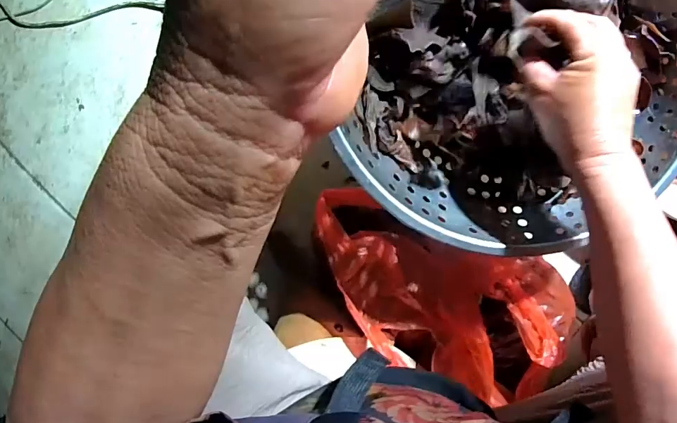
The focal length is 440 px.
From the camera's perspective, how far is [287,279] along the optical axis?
0.63 m

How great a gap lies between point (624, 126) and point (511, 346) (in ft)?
1.33

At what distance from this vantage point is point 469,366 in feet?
1.56

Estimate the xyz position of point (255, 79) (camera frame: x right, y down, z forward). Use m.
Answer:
(-0.020, -0.030, 0.095)

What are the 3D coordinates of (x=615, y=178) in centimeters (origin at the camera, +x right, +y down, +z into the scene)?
(17.8, -2.5, 24.1)

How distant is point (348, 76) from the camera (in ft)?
0.41

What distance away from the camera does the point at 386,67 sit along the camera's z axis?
0.35 m

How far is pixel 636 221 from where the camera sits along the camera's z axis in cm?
22.7

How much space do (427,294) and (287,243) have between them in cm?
23.3

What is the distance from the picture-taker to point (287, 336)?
20.50 inches

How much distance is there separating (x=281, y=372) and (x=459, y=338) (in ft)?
0.75

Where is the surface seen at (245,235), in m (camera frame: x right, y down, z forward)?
(-0.030, 0.007, 0.135)

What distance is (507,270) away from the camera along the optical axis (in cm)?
44.3

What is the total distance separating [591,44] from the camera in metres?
0.24

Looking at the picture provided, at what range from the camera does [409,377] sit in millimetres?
413

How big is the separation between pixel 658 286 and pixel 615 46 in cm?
16.8
